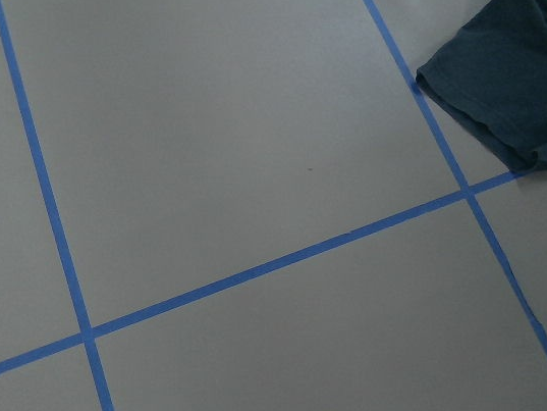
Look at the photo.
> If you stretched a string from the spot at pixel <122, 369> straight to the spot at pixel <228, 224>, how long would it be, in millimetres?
167 mm
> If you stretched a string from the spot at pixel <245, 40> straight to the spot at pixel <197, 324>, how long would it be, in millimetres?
314 mm
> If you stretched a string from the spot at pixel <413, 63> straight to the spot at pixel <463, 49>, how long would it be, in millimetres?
61 mm
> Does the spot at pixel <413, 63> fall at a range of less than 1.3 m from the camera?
Yes
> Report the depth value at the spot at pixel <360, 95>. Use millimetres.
522 mm
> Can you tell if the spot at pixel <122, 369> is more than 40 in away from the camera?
No
